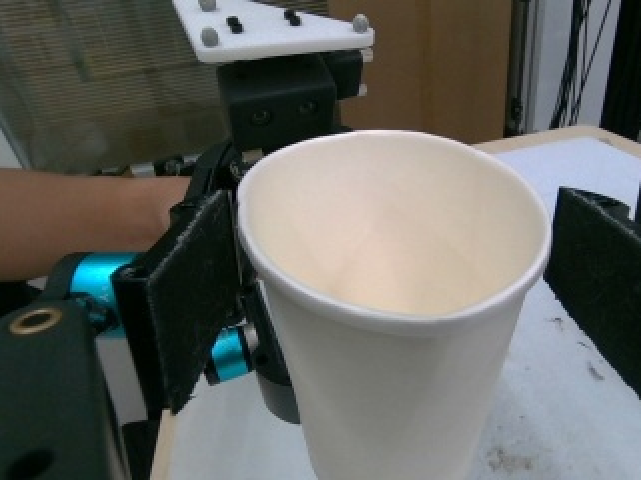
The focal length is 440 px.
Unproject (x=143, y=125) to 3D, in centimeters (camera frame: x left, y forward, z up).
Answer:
(69.4, 177.6, 45.5)

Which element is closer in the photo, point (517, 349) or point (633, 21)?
point (517, 349)

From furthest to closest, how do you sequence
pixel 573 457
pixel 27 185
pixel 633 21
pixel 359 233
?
pixel 633 21
pixel 27 185
pixel 573 457
pixel 359 233

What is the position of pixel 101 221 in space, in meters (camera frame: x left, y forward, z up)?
(0.140, 0.291, 0.012)

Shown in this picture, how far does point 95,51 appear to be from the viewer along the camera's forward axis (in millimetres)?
1618

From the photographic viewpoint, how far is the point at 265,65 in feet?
0.573

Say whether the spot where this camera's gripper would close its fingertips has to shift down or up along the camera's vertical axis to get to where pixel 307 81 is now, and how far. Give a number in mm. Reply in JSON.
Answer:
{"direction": "up", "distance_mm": 71}

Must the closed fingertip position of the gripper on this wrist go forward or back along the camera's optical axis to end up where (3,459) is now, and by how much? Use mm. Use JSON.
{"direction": "back", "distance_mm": 64}

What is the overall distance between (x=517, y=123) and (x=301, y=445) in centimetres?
209.9

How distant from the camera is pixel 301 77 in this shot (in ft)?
0.567

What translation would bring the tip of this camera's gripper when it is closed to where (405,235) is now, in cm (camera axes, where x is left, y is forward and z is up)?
(-0.7, 1.6, 1.0)

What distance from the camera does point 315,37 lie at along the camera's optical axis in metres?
0.152

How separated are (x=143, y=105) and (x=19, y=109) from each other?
0.408 meters

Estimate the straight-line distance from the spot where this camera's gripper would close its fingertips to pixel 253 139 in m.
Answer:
0.099

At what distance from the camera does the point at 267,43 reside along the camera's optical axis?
0.147 meters

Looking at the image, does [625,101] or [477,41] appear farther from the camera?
[477,41]

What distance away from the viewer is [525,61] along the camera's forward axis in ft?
6.054

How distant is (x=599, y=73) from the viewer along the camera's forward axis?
1.320m

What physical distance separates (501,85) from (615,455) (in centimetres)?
201.2

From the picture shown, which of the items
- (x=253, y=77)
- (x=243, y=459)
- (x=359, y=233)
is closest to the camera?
(x=359, y=233)

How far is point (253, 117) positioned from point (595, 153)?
1.636 ft

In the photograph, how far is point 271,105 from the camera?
17.1 centimetres

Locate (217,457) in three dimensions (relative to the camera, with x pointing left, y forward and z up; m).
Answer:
(0.057, 0.249, -0.122)

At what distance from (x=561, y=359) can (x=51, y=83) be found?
1878 mm

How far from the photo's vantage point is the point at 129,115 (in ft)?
5.740

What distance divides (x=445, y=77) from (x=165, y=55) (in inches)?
44.36

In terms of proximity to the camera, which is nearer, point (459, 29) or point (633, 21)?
point (633, 21)
